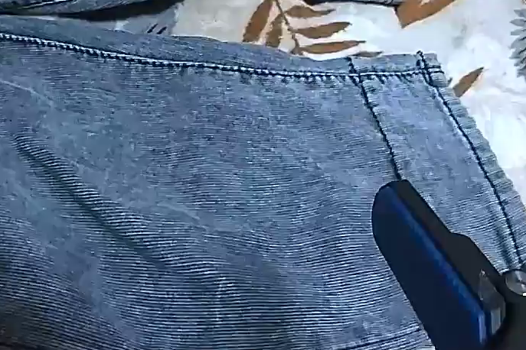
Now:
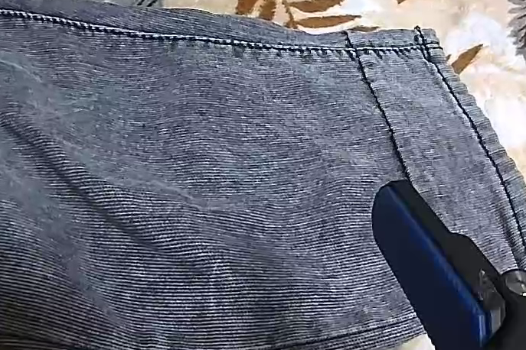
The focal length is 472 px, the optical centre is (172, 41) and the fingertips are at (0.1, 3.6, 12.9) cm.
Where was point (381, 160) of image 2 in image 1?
[382, 182]
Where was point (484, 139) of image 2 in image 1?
[483, 161]
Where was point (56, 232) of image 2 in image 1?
[69, 250]
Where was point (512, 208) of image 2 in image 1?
[509, 227]
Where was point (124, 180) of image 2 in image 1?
[135, 202]
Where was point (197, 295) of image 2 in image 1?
[203, 310]
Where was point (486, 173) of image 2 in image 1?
[484, 193]
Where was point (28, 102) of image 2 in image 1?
[43, 126]
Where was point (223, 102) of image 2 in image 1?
[230, 128]
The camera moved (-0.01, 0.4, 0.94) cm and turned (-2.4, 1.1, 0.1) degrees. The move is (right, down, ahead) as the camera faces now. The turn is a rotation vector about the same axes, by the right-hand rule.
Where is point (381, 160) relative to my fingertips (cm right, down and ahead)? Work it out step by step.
Same point in image 1: (382, 182)
Lens distortion: too large to triangulate
Estimated depth ≈ 19.3 cm
Right of the camera ≈ 9.4 cm
Down from the camera ≈ 5.4 cm
Offset = (right, down, depth) - fingertips = (9.4, 5.4, 19.3) - (0.1, 3.6, 12.9) = (9.3, 1.8, 6.4) cm
Would the fingertips close on that exact spot? no
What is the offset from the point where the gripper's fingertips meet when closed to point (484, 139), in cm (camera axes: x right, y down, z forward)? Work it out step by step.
Same point in image 1: (483, 161)
Lens distortion: too large to triangulate
Estimated depth ≈ 19.2 cm
Right of the camera ≈ 15.4 cm
Down from the camera ≈ 4.8 cm
Offset = (right, down, depth) - fingertips = (15.4, 4.8, 19.2) - (0.1, 3.6, 12.9) = (15.3, 1.2, 6.3) cm
Would the fingertips close on that exact spot? no
